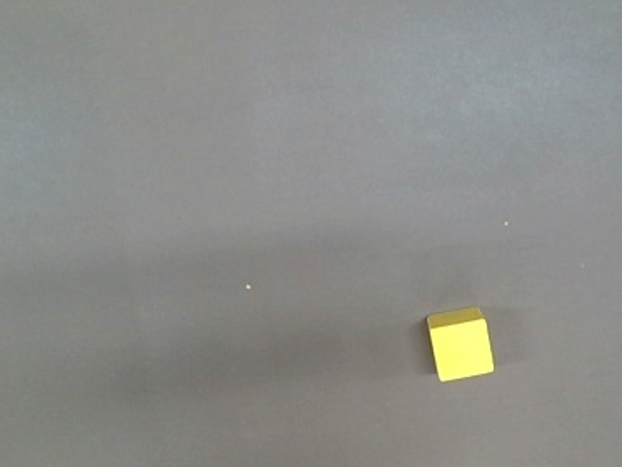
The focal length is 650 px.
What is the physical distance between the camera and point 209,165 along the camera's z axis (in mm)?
610

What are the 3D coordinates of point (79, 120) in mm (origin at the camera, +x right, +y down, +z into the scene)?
(-208, -102, 621)

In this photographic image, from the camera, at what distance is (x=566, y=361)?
23.19 inches

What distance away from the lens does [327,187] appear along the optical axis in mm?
598

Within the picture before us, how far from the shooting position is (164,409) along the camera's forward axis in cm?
65.0

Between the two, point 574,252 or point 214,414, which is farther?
point 214,414

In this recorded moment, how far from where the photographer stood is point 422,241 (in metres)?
0.59

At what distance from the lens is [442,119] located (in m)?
0.57

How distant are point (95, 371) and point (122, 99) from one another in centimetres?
26.1

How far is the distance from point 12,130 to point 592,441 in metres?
0.62

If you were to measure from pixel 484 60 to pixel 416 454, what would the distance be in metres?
0.38

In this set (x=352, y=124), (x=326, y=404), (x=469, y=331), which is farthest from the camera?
(x=326, y=404)

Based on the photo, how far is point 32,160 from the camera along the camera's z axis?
2.074 ft

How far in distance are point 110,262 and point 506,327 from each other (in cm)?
37.9

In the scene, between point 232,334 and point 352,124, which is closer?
point 352,124

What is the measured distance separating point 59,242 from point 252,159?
201 mm

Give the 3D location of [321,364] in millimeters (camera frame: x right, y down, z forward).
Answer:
(10, 126, 623)

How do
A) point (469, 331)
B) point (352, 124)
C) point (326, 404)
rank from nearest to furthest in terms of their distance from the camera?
point (469, 331)
point (352, 124)
point (326, 404)

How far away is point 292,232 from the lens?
1.996 feet

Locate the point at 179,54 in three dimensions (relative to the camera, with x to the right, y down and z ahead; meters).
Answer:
(-0.115, -0.159, 0.600)

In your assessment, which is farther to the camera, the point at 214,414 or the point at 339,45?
the point at 214,414

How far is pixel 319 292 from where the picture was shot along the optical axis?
613 mm

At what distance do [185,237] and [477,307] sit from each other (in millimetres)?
281
